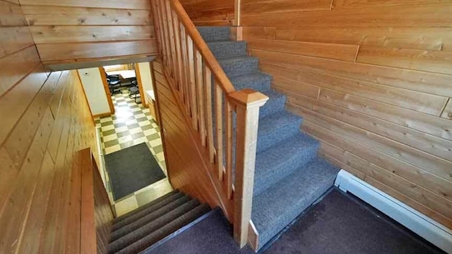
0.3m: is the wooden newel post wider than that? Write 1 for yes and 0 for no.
0
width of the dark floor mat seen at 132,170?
0.85m
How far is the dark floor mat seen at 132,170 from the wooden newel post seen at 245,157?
3.15m
